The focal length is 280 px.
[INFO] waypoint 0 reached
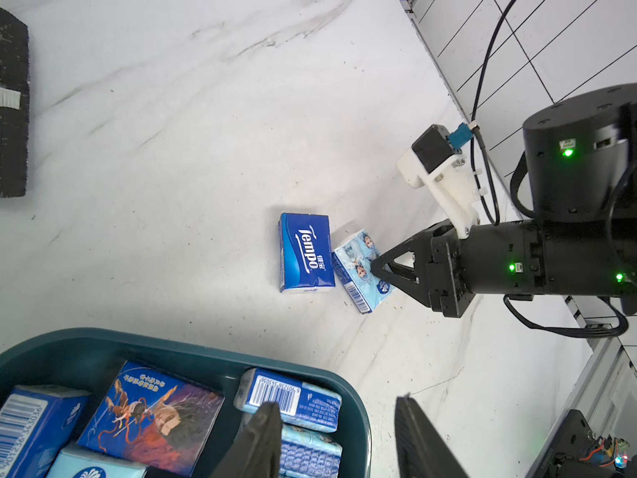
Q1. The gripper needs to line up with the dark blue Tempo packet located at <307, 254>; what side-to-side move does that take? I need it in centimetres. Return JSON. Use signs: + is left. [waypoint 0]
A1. {"left_cm": 2.3}

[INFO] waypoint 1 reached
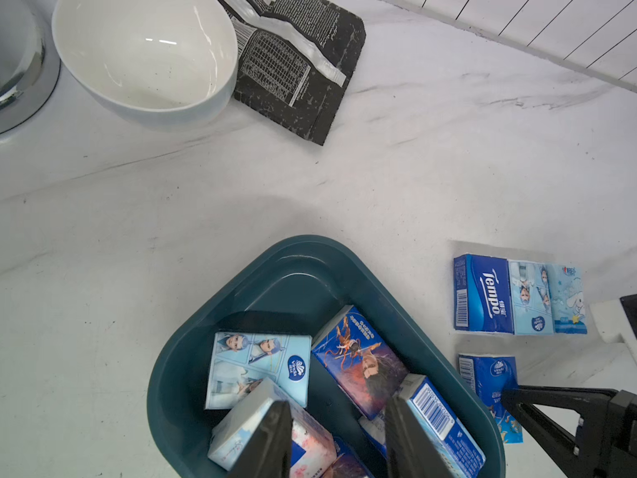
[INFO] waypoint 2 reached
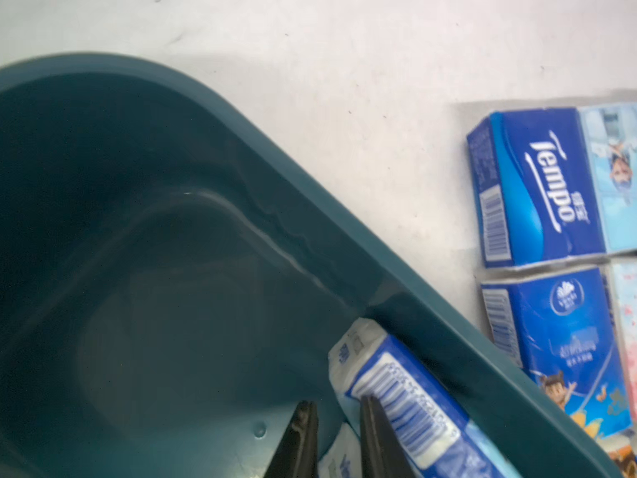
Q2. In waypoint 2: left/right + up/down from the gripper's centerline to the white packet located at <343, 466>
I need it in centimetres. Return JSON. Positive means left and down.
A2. {"left_cm": -0.5, "down_cm": 2.7}

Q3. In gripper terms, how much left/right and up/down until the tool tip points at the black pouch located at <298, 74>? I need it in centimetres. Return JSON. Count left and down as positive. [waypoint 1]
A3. {"left_cm": 3.2, "down_cm": -10.9}

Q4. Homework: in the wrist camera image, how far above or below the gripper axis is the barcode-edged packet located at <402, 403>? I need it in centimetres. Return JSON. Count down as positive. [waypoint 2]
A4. {"down_cm": -0.7}

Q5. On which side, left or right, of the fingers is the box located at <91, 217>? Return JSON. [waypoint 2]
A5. {"estimate": "left"}

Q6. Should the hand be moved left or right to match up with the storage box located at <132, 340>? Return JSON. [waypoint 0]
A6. {"estimate": "left"}

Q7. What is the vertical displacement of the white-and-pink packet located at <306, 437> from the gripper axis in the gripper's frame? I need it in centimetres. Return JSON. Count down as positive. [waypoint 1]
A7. {"down_cm": 10.6}

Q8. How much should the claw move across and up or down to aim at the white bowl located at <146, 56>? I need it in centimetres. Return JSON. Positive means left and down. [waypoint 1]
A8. {"left_cm": 16.0, "down_cm": -11.9}

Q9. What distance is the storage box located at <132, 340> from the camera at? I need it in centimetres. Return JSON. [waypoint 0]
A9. {"estimate_cm": 17.1}

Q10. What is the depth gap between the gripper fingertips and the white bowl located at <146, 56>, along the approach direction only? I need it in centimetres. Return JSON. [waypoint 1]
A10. {"estimate_cm": 22.6}

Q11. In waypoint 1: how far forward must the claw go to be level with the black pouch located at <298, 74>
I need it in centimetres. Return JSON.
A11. {"estimate_cm": 26.2}

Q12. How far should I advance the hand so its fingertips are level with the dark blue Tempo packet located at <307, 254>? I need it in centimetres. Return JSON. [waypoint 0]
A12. {"estimate_cm": 18.1}

